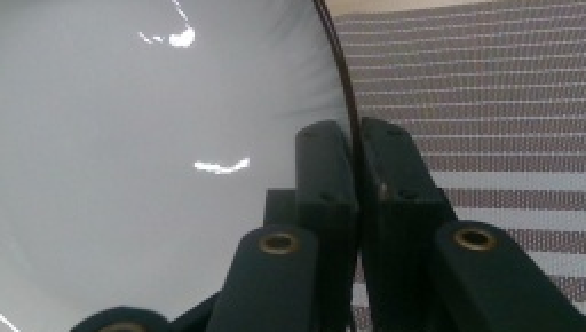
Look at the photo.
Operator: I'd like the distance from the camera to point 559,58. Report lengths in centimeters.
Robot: 30.0 cm
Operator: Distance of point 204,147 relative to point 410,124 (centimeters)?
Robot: 18.0 cm
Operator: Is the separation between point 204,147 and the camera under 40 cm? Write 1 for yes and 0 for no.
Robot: 1
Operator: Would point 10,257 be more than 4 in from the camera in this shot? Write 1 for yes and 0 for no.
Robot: 1
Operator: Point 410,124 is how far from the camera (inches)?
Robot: 11.9 in
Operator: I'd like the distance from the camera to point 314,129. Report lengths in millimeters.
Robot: 109 mm
